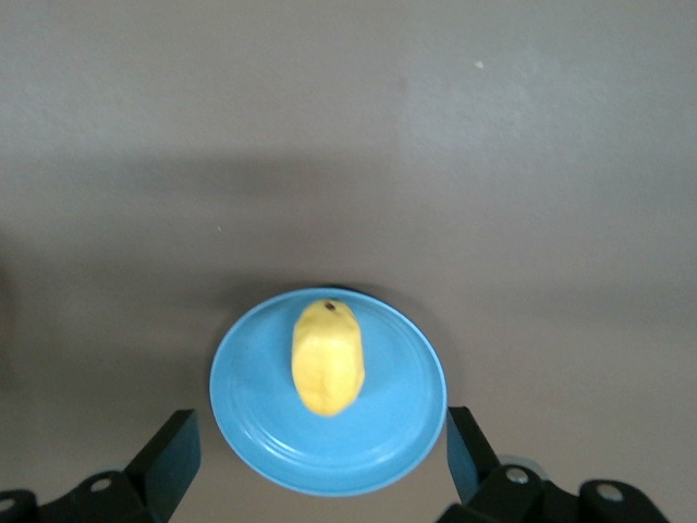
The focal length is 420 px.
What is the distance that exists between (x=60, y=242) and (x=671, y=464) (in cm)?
56.2

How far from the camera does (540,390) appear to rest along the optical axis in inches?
14.15

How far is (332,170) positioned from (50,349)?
0.300 meters

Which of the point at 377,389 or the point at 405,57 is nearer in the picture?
the point at 405,57

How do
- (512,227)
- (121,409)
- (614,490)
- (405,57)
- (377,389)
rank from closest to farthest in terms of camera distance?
(614,490)
(405,57)
(512,227)
(377,389)
(121,409)

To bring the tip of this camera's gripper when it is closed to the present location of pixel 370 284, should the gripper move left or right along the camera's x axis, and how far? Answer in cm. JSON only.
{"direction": "right", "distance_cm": 2.7}

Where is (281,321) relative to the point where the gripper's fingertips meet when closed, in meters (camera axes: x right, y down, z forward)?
(-0.046, -0.012, 0.180)

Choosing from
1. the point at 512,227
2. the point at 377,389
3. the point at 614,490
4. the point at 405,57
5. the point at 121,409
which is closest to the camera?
the point at 614,490

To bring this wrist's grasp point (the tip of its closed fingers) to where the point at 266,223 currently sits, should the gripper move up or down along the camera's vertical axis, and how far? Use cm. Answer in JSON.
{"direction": "up", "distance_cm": 9.1}

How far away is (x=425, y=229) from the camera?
0.326m

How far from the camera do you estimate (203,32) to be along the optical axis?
0.971 ft

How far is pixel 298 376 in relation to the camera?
30.0 cm

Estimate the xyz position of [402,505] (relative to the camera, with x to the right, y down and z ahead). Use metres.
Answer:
(0.049, 0.232, 0.401)

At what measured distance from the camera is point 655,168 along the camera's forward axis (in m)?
0.305

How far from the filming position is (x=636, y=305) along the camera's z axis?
1.096 ft

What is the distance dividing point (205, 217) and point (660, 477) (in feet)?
1.504

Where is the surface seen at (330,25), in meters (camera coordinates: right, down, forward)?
(-0.014, -0.165, 0.290)

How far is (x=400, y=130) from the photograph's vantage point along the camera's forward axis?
1.008 feet

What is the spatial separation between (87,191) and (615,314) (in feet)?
1.425

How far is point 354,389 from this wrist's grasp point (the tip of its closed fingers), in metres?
0.151

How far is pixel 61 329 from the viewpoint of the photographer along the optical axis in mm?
368

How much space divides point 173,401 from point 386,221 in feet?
0.828

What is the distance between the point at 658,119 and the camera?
0.296 m

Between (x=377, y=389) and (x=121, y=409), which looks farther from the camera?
(x=121, y=409)

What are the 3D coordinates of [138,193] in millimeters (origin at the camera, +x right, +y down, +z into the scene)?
(-167, -55, 331)

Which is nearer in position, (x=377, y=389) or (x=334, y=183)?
(x=334, y=183)

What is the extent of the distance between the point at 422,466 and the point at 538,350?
152 millimetres
